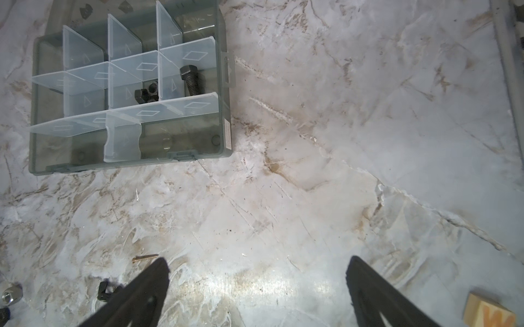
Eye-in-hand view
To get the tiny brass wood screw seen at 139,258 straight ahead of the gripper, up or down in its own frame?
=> down
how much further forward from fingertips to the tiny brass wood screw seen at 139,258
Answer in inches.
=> roughly 5.0 in
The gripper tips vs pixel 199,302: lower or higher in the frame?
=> higher
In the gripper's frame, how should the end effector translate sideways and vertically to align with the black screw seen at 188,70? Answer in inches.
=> 3.7 in to the left, 3.1 in up
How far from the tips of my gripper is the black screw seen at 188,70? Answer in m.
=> roughly 0.252 m
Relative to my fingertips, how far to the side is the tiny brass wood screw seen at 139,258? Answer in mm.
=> 177 mm to the left
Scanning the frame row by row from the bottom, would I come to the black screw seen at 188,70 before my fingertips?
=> no
